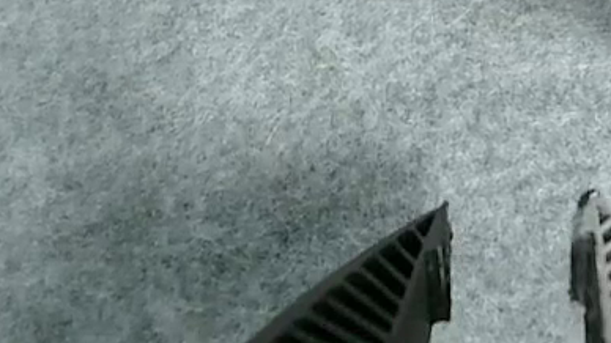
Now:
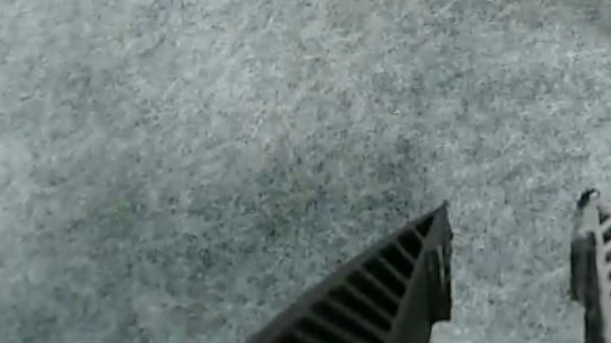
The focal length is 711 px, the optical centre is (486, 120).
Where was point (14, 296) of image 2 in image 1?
[30, 299]
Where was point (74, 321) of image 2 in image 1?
[89, 325]
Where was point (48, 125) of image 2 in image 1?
[64, 129]
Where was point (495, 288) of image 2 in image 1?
[505, 296]
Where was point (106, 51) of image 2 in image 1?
[122, 57]
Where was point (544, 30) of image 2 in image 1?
[555, 42]
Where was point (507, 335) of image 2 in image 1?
out of view
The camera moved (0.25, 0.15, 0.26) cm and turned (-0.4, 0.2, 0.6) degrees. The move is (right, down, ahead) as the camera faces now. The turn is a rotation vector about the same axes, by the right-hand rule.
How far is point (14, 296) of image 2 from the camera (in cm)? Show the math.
Same point in image 1: (30, 299)
Lens distortion: small
Without the rotation = (30, 299) rotated by (0.4, -0.2, -0.6) degrees = (29, 299)
Parallax in x = 29 − 14 = 15 px
Pixels from centre = 29 − 486 = -457 px
Depth = (focal length × move right − pixels from centre × move ahead) / parallax = (711 × 0.25 − (-457) × 0.26) / 15 = (177.75 − (-118.82)) / 15 = 296.57 / 15 = 19.8 cm
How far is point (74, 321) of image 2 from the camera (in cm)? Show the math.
Same point in image 1: (89, 325)
Lens distortion: small
Without the rotation = (89, 325) rotated by (0.4, -0.2, -0.6) degrees = (89, 324)
Parallax in x = 89 − 74 = 15 px
Pixels from centre = 89 − 486 = -397 px
Depth = (focal length × move right − pixels from centre × move ahead) / parallax = (711 × 0.25 − (-397) × 0.26) / 15 = (177.75 − (-103.22)) / 15 = 280.97 / 15 = 18.7 cm
